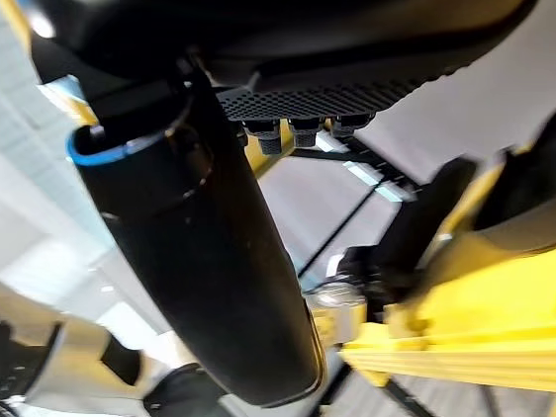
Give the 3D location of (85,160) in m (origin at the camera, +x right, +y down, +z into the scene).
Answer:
(-0.032, -0.008, 0.050)

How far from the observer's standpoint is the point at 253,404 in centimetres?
8.3

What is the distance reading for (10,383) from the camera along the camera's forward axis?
252mm

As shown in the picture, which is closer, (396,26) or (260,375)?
(396,26)

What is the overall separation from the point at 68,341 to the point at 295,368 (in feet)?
1.009

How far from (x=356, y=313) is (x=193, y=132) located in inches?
16.13

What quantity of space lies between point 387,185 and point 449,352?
55.3cm

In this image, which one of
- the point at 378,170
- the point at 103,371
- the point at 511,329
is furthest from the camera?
the point at 378,170

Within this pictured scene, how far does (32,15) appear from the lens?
1.78 inches

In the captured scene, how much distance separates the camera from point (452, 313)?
0.283 m

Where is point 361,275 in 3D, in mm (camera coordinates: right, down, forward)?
(120, 96, 424)

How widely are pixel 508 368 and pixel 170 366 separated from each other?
1.020 feet

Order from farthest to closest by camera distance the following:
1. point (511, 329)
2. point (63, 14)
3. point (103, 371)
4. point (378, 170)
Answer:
point (378, 170)
point (103, 371)
point (511, 329)
point (63, 14)

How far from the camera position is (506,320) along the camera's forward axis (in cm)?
20.3

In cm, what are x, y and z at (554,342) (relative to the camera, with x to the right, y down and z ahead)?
(15.3, 7.4, 15.9)

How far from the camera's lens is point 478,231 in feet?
0.881

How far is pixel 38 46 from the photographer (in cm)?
4.8

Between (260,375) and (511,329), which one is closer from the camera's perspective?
(260,375)

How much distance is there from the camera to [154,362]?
32.3cm

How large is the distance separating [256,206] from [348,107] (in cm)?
3.7

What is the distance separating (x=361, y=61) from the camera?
0.056 m

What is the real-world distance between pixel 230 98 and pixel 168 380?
33.9cm

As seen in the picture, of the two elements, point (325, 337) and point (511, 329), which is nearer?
point (511, 329)
